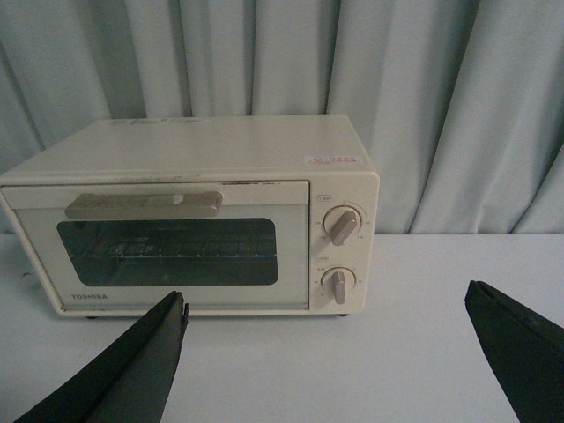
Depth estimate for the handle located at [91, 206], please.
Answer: 295mm.
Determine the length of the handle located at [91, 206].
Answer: 129mm.
